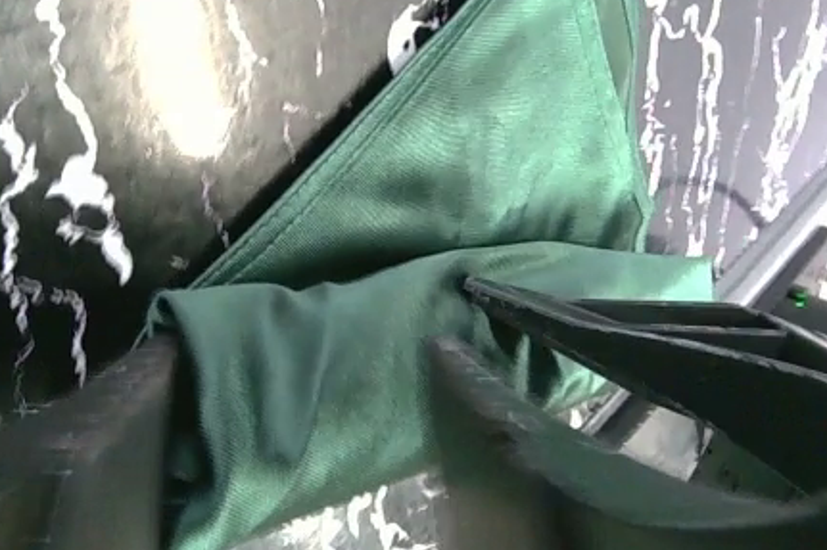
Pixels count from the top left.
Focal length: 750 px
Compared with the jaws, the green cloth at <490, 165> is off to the right.
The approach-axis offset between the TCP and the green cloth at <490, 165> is 74 millimetres.
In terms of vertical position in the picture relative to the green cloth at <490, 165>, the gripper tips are further down.
